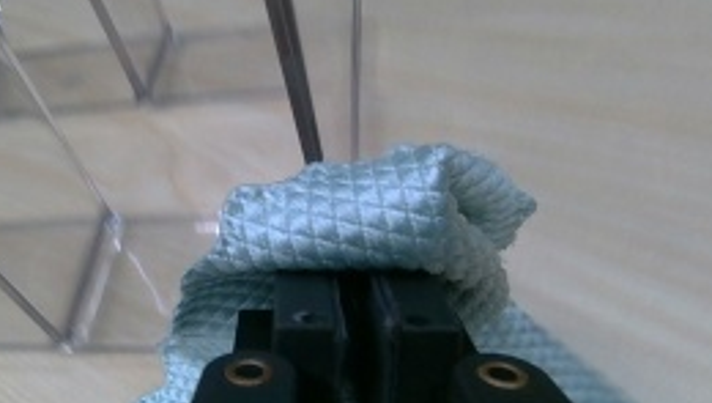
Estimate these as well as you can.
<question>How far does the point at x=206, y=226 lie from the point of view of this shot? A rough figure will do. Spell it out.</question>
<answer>Eighteen centimetres</answer>
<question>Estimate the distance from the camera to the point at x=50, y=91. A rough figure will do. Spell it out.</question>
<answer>Twenty-four centimetres</answer>
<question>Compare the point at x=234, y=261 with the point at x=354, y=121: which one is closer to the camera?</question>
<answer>The point at x=234, y=261</answer>
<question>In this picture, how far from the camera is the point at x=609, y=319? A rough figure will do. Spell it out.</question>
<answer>Fifteen centimetres</answer>
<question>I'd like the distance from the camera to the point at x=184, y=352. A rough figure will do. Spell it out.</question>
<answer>Ten centimetres</answer>
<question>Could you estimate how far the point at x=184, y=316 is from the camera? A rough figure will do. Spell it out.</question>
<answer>Ten centimetres</answer>
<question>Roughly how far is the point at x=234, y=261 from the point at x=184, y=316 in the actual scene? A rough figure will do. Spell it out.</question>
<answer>Two centimetres</answer>
